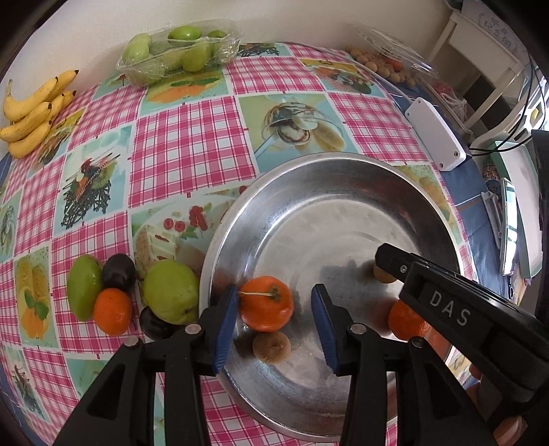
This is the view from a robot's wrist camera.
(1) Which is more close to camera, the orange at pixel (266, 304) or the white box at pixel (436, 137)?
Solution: the orange
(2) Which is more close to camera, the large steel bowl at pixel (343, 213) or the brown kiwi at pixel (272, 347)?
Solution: the brown kiwi
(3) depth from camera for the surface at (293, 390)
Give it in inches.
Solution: 5.2in
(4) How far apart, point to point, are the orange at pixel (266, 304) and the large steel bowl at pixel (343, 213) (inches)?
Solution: 4.3in
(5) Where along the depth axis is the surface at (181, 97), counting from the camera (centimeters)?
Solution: 20.5cm
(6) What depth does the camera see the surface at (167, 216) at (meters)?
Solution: 0.163m
